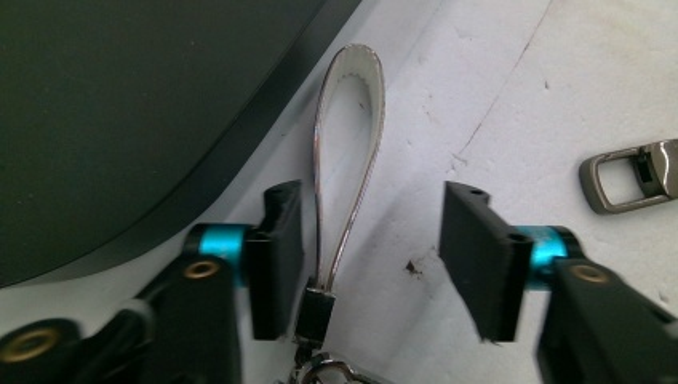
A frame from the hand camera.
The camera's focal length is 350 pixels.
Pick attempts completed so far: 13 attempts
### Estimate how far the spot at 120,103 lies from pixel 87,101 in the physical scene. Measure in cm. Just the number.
1.1

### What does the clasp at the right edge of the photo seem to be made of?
It seems to be made of shiny grey metal.

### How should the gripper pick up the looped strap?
Close the jaws gently on both sides of the loop and lift it slowly so that it doesn't slip.

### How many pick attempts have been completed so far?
13 attempts have been completed so far.

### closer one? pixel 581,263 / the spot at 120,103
pixel 581,263

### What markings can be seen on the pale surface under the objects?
It has a thin dark line like a crack, along with some small dark specks and scuffs.

